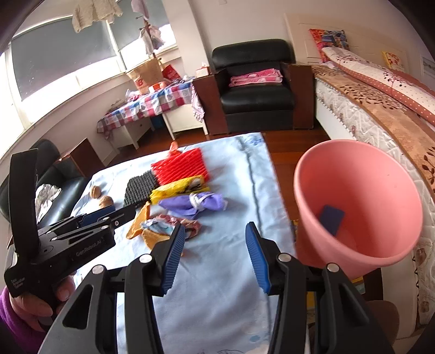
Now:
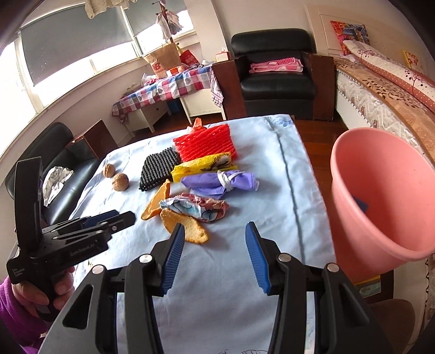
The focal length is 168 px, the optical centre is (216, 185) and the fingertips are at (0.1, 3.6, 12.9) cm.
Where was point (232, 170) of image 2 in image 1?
[204, 191]
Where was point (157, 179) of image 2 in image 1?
[139, 202]
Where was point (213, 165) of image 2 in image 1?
[186, 188]
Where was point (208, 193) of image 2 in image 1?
[183, 214]
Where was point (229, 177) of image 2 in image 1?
[200, 199]
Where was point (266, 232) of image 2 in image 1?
[233, 247]
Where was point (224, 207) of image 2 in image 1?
[196, 227]
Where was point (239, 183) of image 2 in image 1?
[208, 204]
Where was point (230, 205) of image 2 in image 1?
[201, 224]
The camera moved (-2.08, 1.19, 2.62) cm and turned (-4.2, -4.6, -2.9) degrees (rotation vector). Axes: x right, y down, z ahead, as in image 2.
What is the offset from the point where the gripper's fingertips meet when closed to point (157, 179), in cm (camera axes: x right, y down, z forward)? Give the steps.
Same point in image 1: (139, 202)
Lens distortion: small
Corrected for the turn = (139, 202) rotated by (4.2, 4.6, 2.9) degrees = (155, 186)
Parallax in y = 186 - 179 = 7 px, too small to triangulate
Estimated depth ≈ 26.8 cm
Right of the camera ≈ -9.8 cm
Down from the camera ≈ -0.9 cm
Offset = (right, down, depth) - fingertips = (-9.8, -0.9, 26.8) - (0.1, 3.6, 12.9) = (-9.9, -4.5, 13.9) cm
Between the fingers? no
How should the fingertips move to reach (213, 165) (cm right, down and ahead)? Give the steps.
Same point in image 1: (186, 188)
Lens distortion: too large to triangulate
Estimated depth ≈ 23.7 cm
Right of the camera = (x - centre x) × depth / focal length = (213 - 216) × 23.7 / 168 = -0.4 cm
Down from the camera = (y - centre y) × depth / focal length = (165 - 185) × 23.7 / 168 = -2.8 cm
Offset = (right, down, depth) - fingertips = (-0.4, -2.8, 23.7) - (0.1, 3.6, 12.9) = (-0.5, -6.4, 10.8) cm
Between the fingers? no
